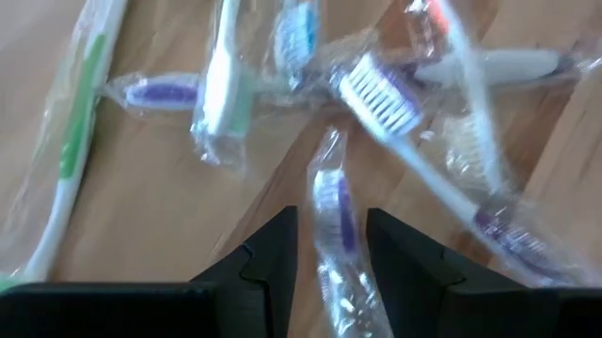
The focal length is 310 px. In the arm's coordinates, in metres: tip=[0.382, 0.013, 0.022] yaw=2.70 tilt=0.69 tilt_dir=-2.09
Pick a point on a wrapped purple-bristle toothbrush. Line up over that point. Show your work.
Wrapped purple-bristle toothbrush: at (336, 218)
Going straight down, the gripper lands at: (330, 225)
Error right in the picture ~ 0.003 m
Error up in the picture ~ 0.003 m
Picture right, in the arm's axes = (cos(yaw), sin(yaw)) = (cos(2.70), sin(2.70)) = (-0.904, 0.427)
Picture up, in the arm's axes = (-sin(yaw), cos(yaw)) = (-0.427, -0.904)
Move = error right * picture right + error up * picture up = 0.003 * (-0.904, 0.427) + 0.003 * (-0.427, -0.904) = (-0.004, -0.001) m
Goal = tip + move = (0.382, 0.013) + (-0.004, -0.001) = (0.378, 0.012) m
Distance to move = sqrt((-0.004)**2 + (-0.001)**2) = 0.004 m
Lined up before moving (within 0.02 m)? 0.004 < 0.02, so yes
